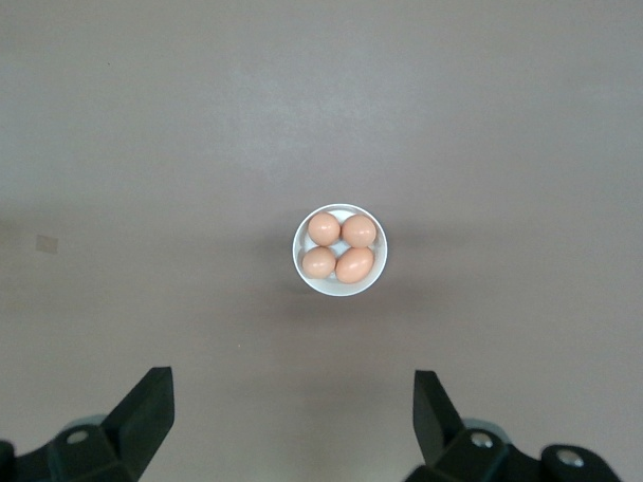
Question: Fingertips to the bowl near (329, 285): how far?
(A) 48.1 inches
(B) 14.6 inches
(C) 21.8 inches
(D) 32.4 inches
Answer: (B)

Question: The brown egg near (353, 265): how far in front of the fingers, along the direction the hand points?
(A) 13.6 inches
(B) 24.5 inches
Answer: (A)

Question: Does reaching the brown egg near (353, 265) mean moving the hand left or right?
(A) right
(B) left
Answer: (A)

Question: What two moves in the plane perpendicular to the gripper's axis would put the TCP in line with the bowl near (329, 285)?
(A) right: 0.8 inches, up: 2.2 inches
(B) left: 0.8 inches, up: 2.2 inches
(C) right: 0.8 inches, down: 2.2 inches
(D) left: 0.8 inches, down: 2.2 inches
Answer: (C)

